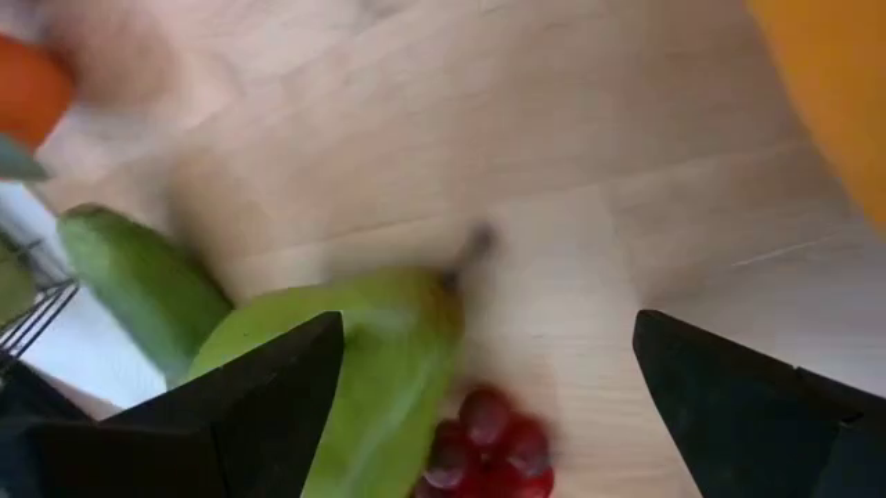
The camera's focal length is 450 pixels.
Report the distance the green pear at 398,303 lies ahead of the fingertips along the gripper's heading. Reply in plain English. About 0.4 in.
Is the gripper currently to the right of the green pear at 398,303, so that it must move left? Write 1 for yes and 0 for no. 1
